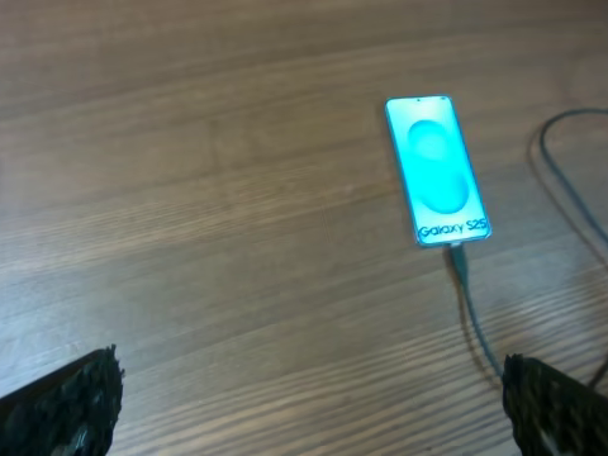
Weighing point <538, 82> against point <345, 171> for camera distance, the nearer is point <345, 171>.
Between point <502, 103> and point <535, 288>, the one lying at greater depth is point <502, 103>.
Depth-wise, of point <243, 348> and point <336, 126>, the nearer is point <243, 348>.
